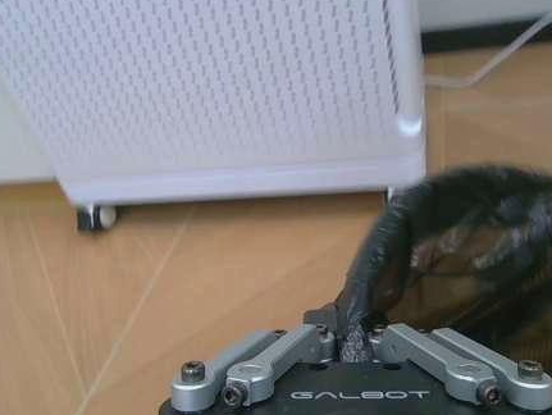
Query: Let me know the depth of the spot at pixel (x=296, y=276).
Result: 66.7 cm
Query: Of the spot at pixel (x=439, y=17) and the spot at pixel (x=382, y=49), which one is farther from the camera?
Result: The spot at pixel (x=439, y=17)
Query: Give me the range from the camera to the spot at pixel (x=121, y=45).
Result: 62.1 cm
